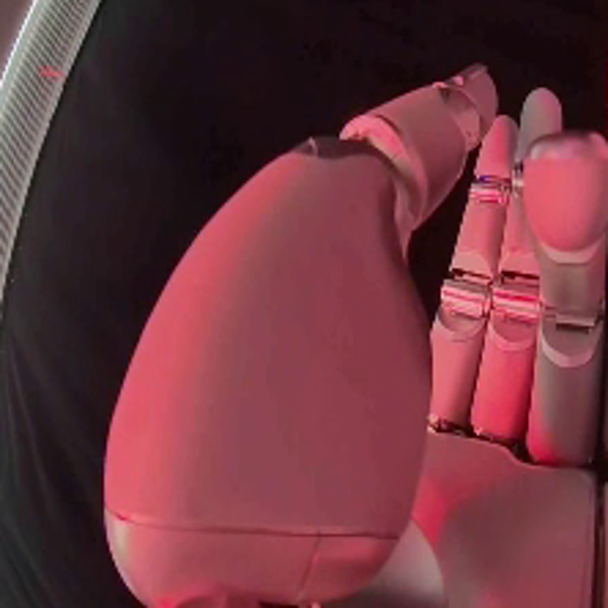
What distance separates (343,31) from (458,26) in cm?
23.1

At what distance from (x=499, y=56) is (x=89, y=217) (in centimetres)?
101.9

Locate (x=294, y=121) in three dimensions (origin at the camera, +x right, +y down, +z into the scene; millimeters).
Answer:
(-26, -277, 674)

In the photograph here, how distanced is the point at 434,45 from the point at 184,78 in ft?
1.93

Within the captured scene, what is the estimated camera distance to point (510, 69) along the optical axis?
500 millimetres

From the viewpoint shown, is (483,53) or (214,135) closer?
(483,53)

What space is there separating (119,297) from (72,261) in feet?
0.74

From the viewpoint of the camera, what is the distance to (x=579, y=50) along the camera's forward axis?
44.2cm

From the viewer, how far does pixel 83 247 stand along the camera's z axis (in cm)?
91.3

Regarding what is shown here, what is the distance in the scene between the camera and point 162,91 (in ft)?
2.76

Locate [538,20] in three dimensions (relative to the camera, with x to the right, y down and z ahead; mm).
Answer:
(406, -401, 475)

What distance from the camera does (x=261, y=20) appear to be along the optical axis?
2.400 ft

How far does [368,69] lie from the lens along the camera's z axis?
0.61m

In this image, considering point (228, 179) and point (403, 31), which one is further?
point (228, 179)

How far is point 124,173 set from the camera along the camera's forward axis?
0.87 metres

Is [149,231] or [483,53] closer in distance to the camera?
[483,53]

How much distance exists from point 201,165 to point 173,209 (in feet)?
0.32

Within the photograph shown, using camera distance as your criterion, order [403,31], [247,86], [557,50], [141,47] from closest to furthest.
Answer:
[557,50] → [403,31] → [247,86] → [141,47]

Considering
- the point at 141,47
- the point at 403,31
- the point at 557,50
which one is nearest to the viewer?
the point at 557,50

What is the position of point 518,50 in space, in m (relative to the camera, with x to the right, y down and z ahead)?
(0.364, -0.349, 0.494)

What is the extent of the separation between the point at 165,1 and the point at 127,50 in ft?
0.53

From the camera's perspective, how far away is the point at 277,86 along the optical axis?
0.70 metres

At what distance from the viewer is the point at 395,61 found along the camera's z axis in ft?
1.95
